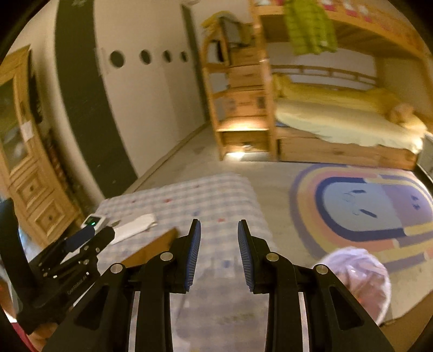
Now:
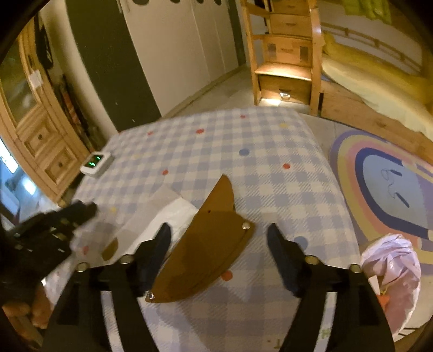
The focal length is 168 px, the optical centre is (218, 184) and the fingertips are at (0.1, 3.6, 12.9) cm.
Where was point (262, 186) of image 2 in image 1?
[207, 234]
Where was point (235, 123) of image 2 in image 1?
[191, 192]
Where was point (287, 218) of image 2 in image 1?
[221, 250]
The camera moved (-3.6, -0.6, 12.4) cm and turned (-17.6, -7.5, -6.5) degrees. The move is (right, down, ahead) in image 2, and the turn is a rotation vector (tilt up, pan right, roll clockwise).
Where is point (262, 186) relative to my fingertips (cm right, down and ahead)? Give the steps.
In image 1: (207, 234)
Lens distortion: too large to triangulate
Depth ≈ 17.8 cm
Right of the camera = (x − centre x) × depth ÷ focal length = (262 − 218) × 17.8 ÷ 168 = 4.7 cm
Down from the camera = (y − centre y) × depth ÷ focal length = (186 − 184) × 17.8 ÷ 168 = 0.2 cm
From the fingertips = (right, down, depth) − fingertips = (4.7, 0.2, 17.8) − (0.1, 3.6, 12.9) = (4.6, -3.4, 4.9) cm
Is that point where the fingertips would close? no
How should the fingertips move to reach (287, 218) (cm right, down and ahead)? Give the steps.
In image 1: (221, 250)
Lens distortion: too large to triangulate
Depth ≈ 14.9 cm
Right of the camera ≈ 6.6 cm
Down from the camera ≈ 3.3 cm
From the fingertips = (right, down, depth) − fingertips = (6.6, 3.3, 14.9) − (0.1, 3.6, 12.9) = (6.5, -0.3, 2.0) cm
Is that point where the fingertips would close? no
